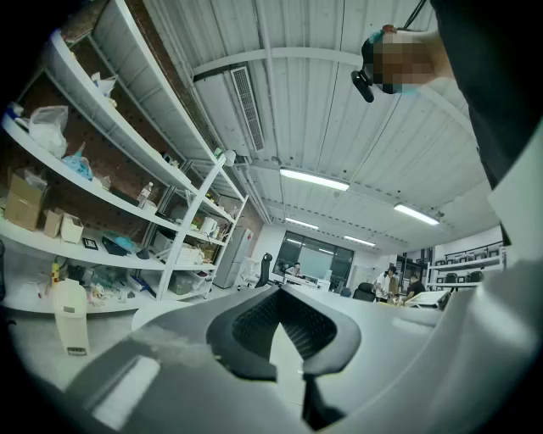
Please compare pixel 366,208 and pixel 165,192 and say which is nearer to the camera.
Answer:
Pixel 165,192
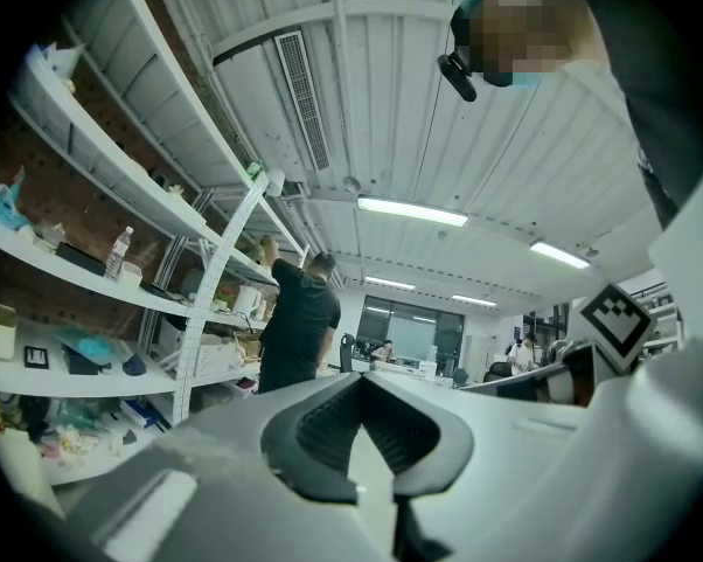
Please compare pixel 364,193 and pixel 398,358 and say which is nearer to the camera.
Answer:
Pixel 364,193
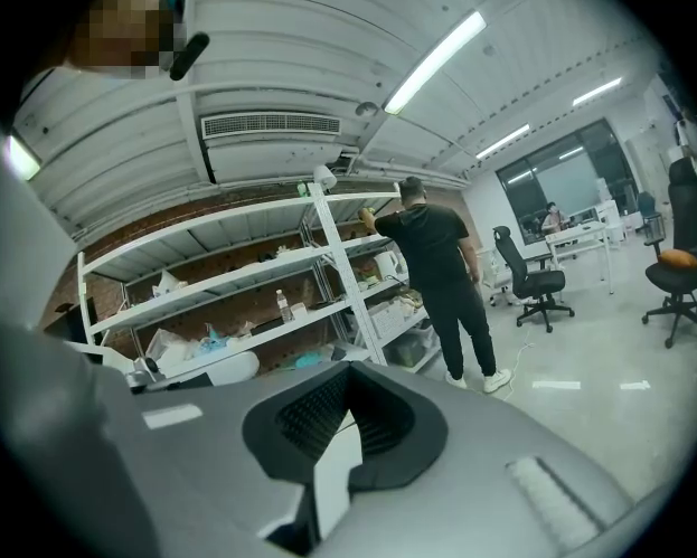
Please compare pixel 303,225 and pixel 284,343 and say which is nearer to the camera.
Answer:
Pixel 284,343
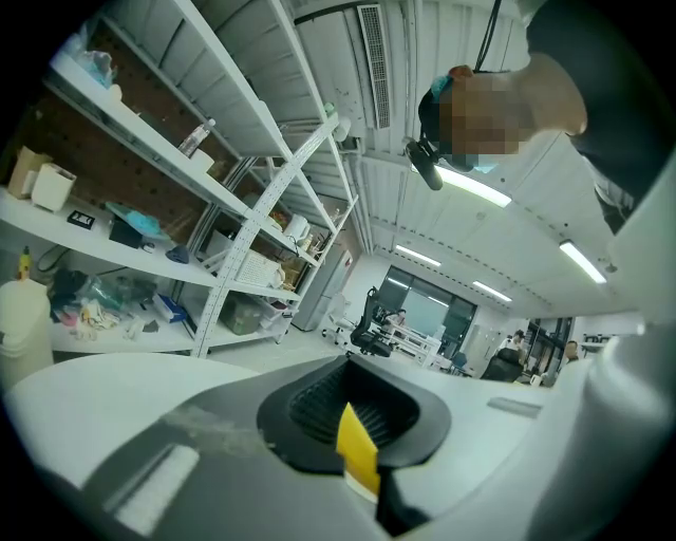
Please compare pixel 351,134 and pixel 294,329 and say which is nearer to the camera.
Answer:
Pixel 351,134
